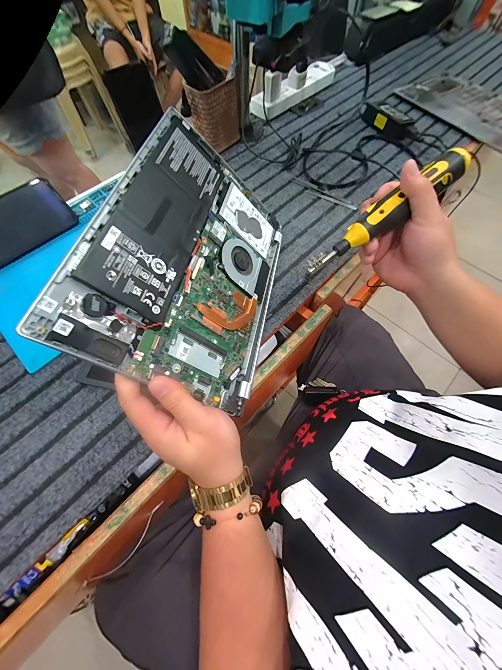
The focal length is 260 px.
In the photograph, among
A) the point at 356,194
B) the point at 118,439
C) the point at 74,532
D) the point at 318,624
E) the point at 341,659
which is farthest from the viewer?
the point at 356,194

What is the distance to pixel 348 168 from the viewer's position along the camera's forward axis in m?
0.517

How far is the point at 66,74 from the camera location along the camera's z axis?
4.521 ft

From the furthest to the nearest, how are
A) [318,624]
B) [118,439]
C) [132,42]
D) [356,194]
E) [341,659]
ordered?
[132,42] > [356,194] > [118,439] > [318,624] > [341,659]

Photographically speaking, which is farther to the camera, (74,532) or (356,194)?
(356,194)

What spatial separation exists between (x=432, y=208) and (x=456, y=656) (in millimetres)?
340

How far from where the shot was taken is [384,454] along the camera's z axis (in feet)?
0.970

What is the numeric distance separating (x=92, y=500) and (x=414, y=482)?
338 millimetres

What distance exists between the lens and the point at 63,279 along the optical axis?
0.207 meters

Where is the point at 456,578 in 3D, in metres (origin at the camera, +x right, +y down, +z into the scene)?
(0.143, 0.170, 0.180)

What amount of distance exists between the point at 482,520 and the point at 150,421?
0.918 ft

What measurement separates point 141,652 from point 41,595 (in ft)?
0.831

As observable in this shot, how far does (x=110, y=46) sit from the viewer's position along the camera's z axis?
4.074 ft

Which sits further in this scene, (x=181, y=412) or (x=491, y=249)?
(x=491, y=249)

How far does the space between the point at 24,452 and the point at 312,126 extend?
30.69 inches

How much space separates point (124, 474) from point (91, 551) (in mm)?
73

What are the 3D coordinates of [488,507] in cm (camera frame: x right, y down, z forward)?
(18.6, 13.5, 20.2)

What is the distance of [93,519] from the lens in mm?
394

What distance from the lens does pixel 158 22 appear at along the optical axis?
1.436 metres

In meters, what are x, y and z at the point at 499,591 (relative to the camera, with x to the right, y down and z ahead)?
(0.158, 0.163, 0.164)

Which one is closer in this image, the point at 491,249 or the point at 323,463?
the point at 323,463

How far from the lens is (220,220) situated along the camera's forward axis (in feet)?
1.161

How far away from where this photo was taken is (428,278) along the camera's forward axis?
0.935 ft
